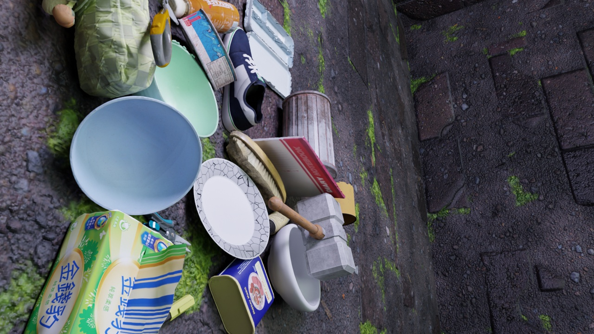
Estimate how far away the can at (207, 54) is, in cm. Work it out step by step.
Endpoints: (191, 14), (227, 84)
Physical size ≈ 13.4 cm
Size in the image = √((227 − 191)² + (84 − 14)²) = 79 px
Focal length ≈ 430 px
Distance = focal length × physical size ÷ size in the image = 430 × 13.4 ÷ 79 = 72.9 cm
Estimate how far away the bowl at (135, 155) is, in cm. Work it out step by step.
Endpoints: (69, 155), (202, 155)
Physical size ≈ 16.8 cm
Size in the image = 202 − 69 = 133 px
Distance = focal length × physical size ÷ size in the image = 430 × 16.8 ÷ 133 = 54.3 cm
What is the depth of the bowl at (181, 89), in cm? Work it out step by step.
Endpoints: (154, 73), (218, 118)
Physical size ≈ 11.7 cm
Size in the image = √((218 − 154)² + (118 − 73)²) = 78 px
Distance = focal length × physical size ÷ size in the image = 430 × 11.7 ÷ 78 = 64.5 cm
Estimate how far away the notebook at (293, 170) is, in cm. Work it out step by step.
Endpoints: (253, 139), (344, 197)
Physical size ≈ 22.5 cm
Size in the image = √((344 − 253)² + (197 − 139)²) = 108 px
Distance = focal length × physical size ÷ size in the image = 430 × 22.5 ÷ 108 = 89.6 cm
